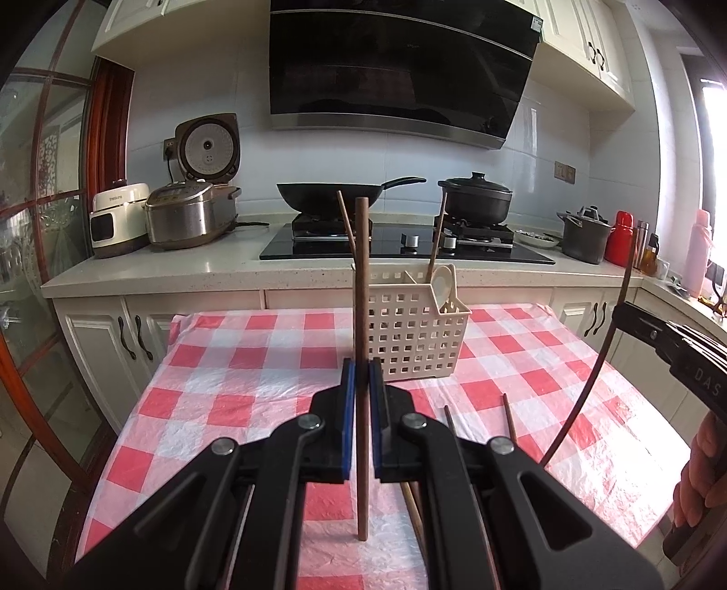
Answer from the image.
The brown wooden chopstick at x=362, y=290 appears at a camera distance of 0.122 meters.
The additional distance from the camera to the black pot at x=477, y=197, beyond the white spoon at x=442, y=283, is 0.335 meters.
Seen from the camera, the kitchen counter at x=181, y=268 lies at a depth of 0.533 meters.
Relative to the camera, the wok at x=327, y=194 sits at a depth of 0.681 meters.
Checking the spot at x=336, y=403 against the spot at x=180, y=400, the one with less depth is the spot at x=336, y=403.
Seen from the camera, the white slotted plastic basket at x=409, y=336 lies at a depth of 0.354 meters.
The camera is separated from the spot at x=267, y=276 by 0.525 meters.
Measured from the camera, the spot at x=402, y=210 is 1.117 meters away.
